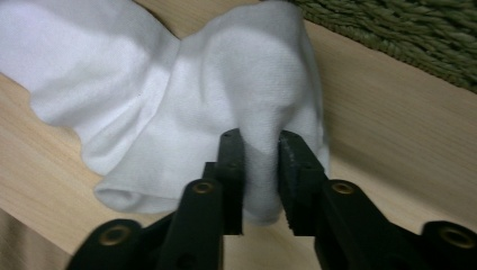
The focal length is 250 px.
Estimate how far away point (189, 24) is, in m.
0.14
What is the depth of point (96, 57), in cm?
13.7
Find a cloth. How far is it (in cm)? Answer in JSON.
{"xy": [150, 92], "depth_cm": 12.3}
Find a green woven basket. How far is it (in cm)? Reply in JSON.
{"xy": [423, 30], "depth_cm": 10.1}
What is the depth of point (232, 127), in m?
0.10
